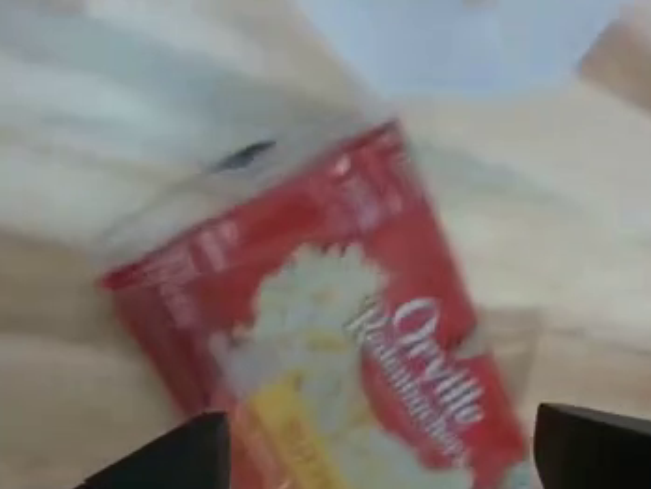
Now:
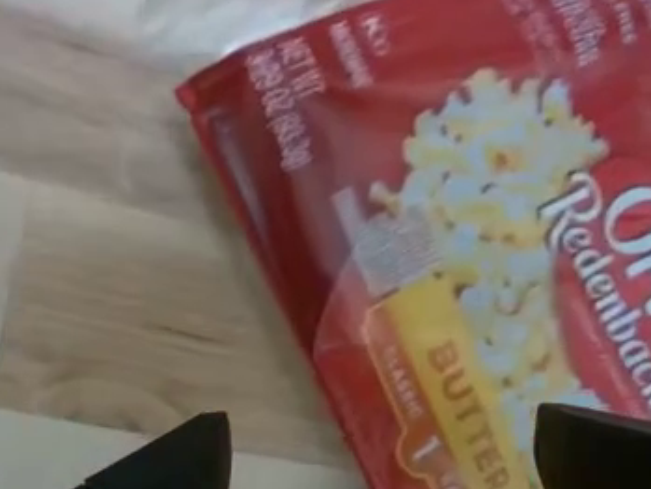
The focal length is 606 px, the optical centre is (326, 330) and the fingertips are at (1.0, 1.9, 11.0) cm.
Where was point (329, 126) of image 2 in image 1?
[202, 296]
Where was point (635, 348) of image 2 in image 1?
[418, 402]
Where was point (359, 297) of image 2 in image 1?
[230, 400]
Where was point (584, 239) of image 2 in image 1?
[378, 339]
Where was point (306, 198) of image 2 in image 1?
[192, 344]
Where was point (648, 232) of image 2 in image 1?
[421, 327]
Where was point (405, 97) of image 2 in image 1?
[252, 270]
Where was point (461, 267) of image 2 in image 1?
[298, 370]
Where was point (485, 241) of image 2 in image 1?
[312, 351]
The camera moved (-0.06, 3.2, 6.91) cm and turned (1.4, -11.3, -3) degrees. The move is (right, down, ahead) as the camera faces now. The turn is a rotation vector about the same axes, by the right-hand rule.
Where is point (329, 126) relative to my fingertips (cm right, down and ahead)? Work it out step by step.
Same point in image 1: (202, 296)
Lens distortion: small
Corrected for the turn = (202, 296) rotated by (-1.4, 11.3, 3) degrees = (325, 308)
Shift in y = 308 - 126 = 182 px
Pixels from centre = 308 - 330 = -22 px
Depth = (focal length * move down - pixels from centre * move ahead) / shift = (606 * 3.2 - (-22) * 6.91) / 182 = (1939.2 - (-152.02)) / 182 = 2091.22 / 182 = 11.5 cm
Right of the camera = (x - centre x) * depth / focal length = (329 - 326) * 11.5 / 606 = 0.1 cm
Down from the camera = (y - centre y) * depth / focal length = (126 - 330) * 11.5 / 606 = -3.9 cm
Offset = (right, down, depth) - fingertips = (0.1, -3.9, 11.5) - (1.0, 1.9, 11.0) = (-0.9, -5.8, 0.5) cm
If I closed now, would that point be between the fingertips? no
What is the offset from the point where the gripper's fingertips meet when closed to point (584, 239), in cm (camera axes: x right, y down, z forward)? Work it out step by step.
Same point in image 1: (378, 339)
Lens distortion: small
Corrected for the turn = (378, 339) rotated by (-1.4, 11.3, 3) degrees = (501, 361)
Shift in y = 361 - 239 = 122 px
Pixels from centre = 361 - 330 = 31 px
Depth = (focal length * move down - pixels from centre * move ahead) / shift = (606 * 3.2 - 31 * 6.91) / 122 = (1939.2 - 214.21) / 122 = 1724.99 / 122 = 14.1 cm
Right of the camera = (x - centre x) * depth / focal length = (584 - 326) * 14.1 / 606 = 6.0 cm
Down from the camera = (y - centre y) * depth / focal length = (239 - 330) * 14.1 / 606 = -2.1 cm
Offset = (right, down, depth) - fingertips = (6.0, -2.1, 14.1) - (1.0, 1.9, 11.0) = (5.0, -4.0, 3.1) cm
If I closed now, would that point be between the fingertips? no
